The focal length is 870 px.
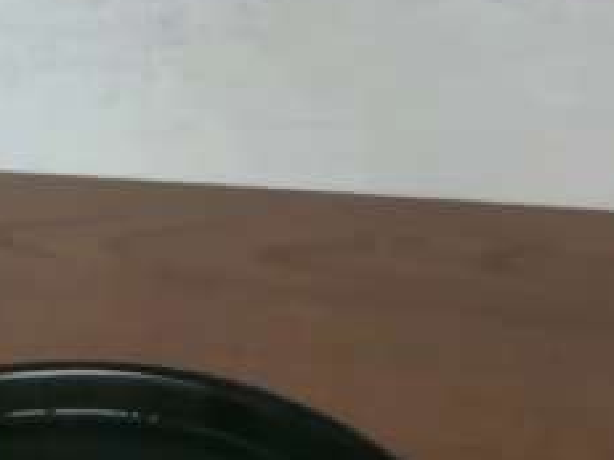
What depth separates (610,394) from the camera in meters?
0.409

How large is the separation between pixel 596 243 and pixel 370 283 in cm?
15.6

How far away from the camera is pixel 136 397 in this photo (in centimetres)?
37.9

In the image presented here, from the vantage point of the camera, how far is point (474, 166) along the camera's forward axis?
1.978 feet

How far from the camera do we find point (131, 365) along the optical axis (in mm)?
390

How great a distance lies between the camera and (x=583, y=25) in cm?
55.7

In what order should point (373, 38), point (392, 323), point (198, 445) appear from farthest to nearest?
point (373, 38) → point (392, 323) → point (198, 445)

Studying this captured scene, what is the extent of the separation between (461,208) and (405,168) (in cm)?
4.7

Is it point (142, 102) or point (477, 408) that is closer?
point (477, 408)

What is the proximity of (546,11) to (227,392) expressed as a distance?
330 mm

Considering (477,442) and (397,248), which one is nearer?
(477,442)

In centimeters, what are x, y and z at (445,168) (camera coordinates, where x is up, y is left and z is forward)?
(4.1, -9.4, 60.7)

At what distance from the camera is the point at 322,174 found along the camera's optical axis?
61.8 centimetres

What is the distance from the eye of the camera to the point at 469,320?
1.537 feet

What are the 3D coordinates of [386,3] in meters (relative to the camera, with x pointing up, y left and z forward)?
(0.142, -0.050, 0.566)

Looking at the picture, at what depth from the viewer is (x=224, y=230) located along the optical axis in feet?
1.857

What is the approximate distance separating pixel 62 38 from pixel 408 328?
1.059 feet

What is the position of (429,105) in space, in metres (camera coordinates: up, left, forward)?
(0.082, -0.080, 0.589)

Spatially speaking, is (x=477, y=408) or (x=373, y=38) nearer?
(x=477, y=408)

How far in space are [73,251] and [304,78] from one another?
0.192 meters

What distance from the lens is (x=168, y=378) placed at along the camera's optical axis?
38.1 centimetres

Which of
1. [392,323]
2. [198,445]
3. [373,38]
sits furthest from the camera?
[373,38]

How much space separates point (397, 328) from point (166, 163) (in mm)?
248
